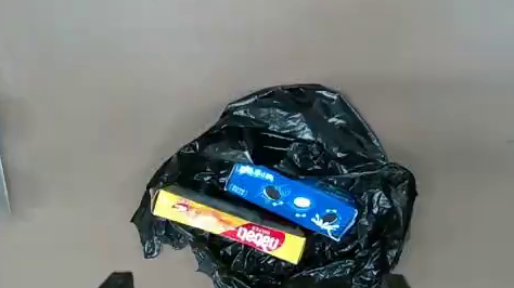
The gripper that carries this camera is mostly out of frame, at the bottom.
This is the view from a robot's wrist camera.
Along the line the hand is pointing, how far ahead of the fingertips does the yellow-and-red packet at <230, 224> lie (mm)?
370 mm
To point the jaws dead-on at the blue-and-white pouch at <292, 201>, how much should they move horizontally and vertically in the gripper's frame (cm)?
right by 1.4 cm / down by 7.8 cm
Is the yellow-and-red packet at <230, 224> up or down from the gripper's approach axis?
down
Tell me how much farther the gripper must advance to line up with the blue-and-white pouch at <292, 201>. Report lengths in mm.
402 mm
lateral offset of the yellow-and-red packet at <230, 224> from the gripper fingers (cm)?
left by 6.5 cm
